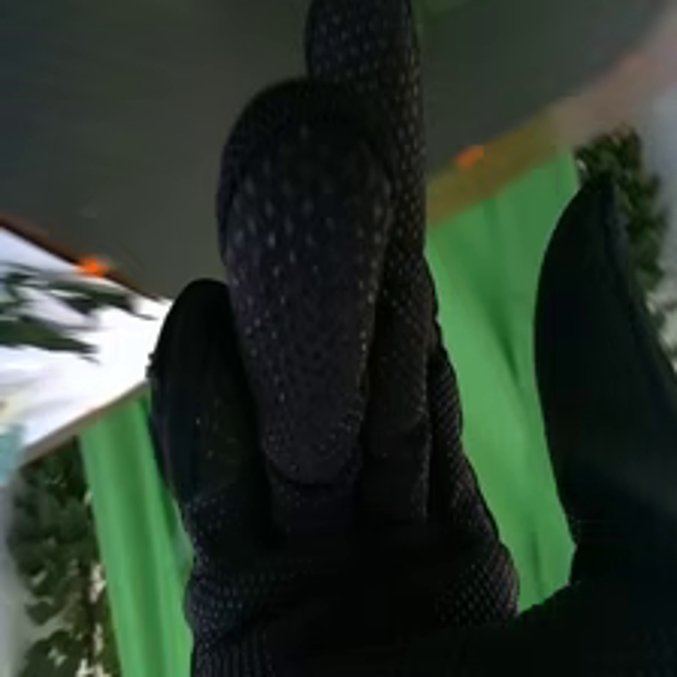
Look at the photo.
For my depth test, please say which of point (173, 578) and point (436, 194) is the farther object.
point (173, 578)
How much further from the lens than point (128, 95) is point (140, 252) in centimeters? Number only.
7.5
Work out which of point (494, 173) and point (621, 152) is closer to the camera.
point (494, 173)
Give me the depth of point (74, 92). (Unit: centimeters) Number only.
12.5
